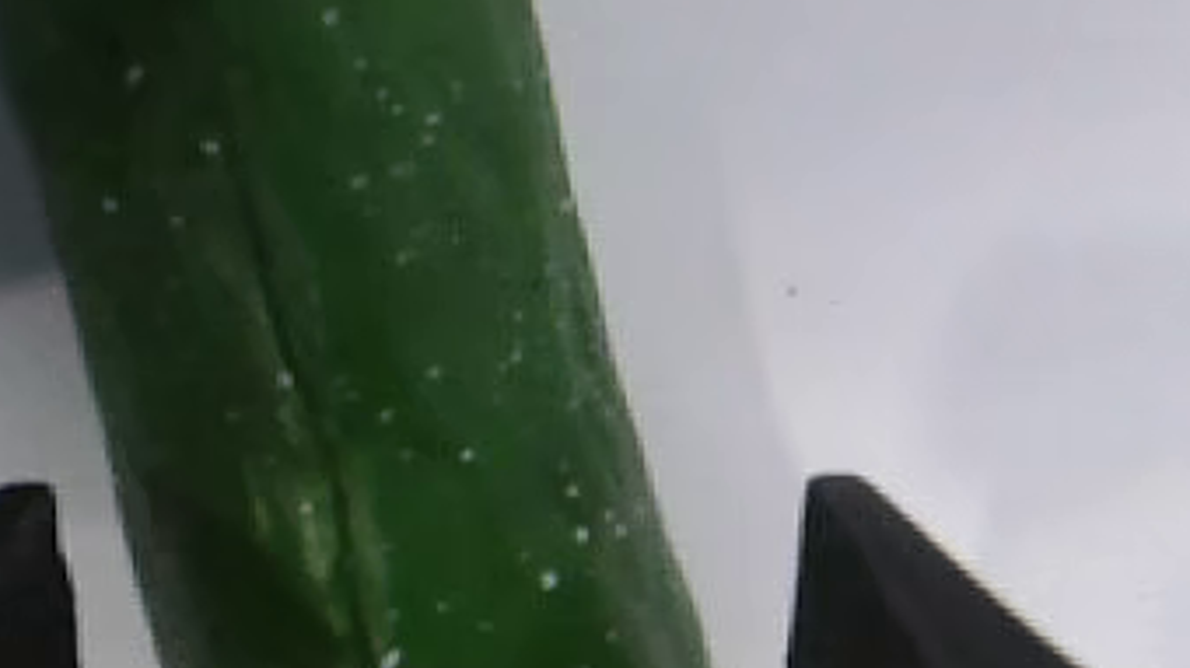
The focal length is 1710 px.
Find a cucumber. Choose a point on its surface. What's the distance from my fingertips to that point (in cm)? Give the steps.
Where the fingertips would meet: pixel (429, 597), depth ≈ 12.1 cm
Cucumber: pixel (320, 334), depth ≈ 11.5 cm
Forward = object depth - fingertip depth = 11.5 - 12.1 = -0.6 cm
Right of the fingertips ≈ -0.7 cm
Down from the fingertips ≈ -1.9 cm
Total distance = √(forward² + right² + down²) = √((-0.6)² + (-0.7)² + (-1.9)²) = 2.1 cm
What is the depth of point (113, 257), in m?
0.12
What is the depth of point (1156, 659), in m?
0.18
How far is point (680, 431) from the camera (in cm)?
17.3
